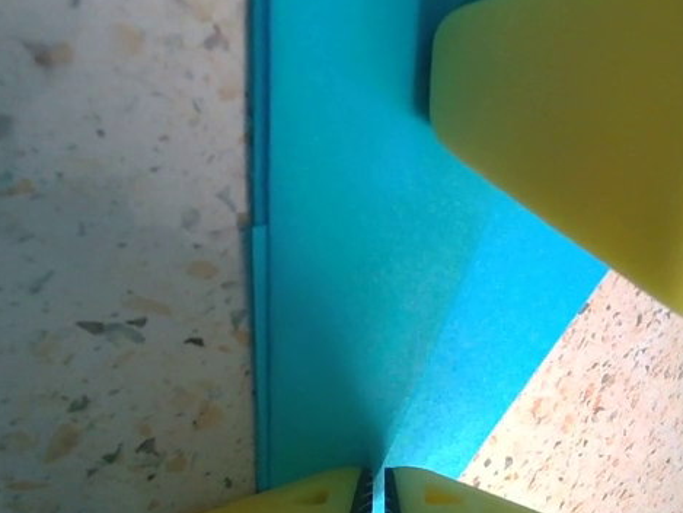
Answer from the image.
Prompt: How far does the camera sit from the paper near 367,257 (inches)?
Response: Estimated at 2.9 in.

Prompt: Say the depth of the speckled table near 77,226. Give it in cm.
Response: It's roughly 5.5 cm from the lens.

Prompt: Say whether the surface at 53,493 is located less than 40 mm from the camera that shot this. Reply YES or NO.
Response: NO.

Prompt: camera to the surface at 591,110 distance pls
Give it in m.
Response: 0.052 m from the camera.

